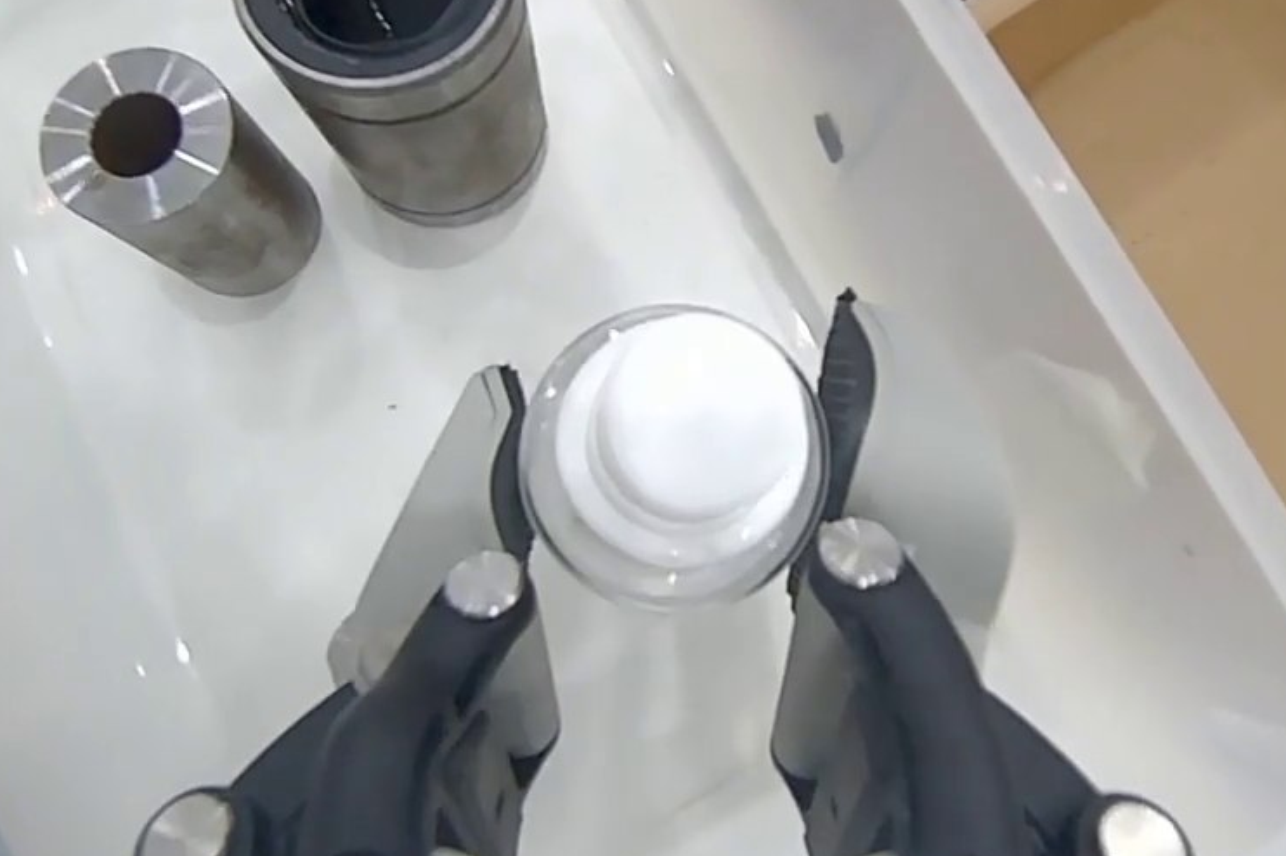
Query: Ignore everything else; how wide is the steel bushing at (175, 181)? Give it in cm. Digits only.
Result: 3.6
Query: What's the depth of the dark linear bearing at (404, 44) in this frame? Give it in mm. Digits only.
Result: 147
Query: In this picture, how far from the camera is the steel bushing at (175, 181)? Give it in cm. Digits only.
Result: 16.0
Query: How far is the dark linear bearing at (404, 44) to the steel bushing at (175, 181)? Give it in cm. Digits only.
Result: 5.5
